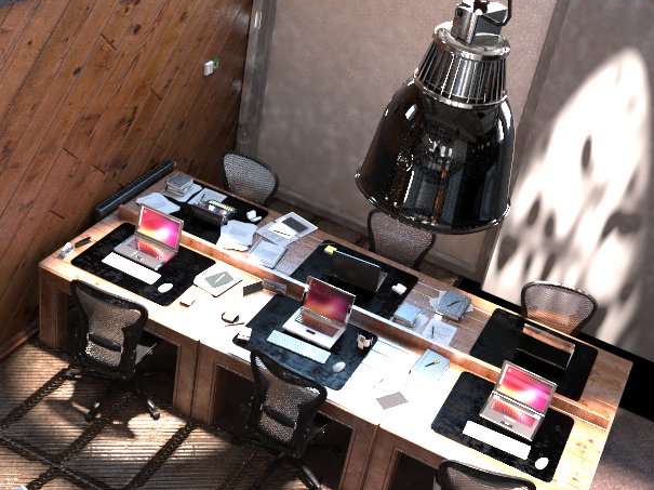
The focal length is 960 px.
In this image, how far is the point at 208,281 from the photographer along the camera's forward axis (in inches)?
281

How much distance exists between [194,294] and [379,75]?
2834 mm

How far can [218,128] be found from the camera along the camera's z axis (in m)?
9.04

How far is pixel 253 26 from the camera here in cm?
875

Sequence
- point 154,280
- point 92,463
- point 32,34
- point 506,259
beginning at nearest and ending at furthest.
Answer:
1. point 32,34
2. point 92,463
3. point 154,280
4. point 506,259

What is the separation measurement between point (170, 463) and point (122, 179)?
2.41m

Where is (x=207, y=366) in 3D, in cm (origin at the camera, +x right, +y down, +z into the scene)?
(-83, 84, 671)

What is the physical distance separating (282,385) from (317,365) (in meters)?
0.48

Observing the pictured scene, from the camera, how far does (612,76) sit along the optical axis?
7.22 metres

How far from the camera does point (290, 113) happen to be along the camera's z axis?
30.0 feet

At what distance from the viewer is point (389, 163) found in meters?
2.57

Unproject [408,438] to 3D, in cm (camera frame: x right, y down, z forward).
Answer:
(52, 125, 617)

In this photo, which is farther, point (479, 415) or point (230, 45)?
point (230, 45)

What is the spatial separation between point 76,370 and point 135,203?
1457 mm

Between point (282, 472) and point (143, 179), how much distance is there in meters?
2.75

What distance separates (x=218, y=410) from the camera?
703 centimetres

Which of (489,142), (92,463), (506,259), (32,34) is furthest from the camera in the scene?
(506,259)

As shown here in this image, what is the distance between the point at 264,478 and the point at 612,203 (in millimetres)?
3537

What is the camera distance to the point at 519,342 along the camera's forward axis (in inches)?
274

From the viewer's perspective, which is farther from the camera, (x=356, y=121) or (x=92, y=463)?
(x=356, y=121)

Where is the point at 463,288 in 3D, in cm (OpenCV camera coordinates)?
(127, 40, 888)

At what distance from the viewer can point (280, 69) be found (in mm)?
8959

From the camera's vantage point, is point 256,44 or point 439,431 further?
point 256,44
